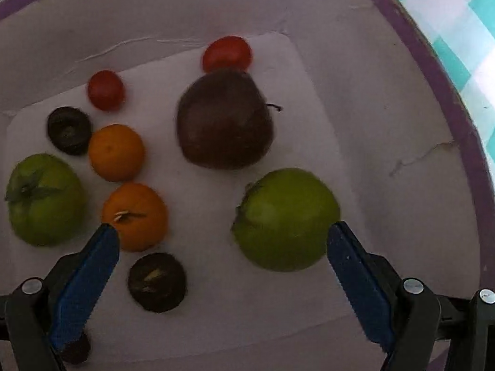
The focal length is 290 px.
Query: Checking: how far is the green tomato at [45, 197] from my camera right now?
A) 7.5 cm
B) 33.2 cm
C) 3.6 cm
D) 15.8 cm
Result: D
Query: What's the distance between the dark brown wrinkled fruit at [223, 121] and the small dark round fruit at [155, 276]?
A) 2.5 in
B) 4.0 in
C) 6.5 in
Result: B
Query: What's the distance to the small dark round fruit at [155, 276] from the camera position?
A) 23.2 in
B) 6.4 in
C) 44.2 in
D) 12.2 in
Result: B
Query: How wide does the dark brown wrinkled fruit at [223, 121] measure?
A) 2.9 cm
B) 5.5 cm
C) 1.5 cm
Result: B
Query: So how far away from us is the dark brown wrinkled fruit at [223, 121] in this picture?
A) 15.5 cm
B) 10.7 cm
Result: A
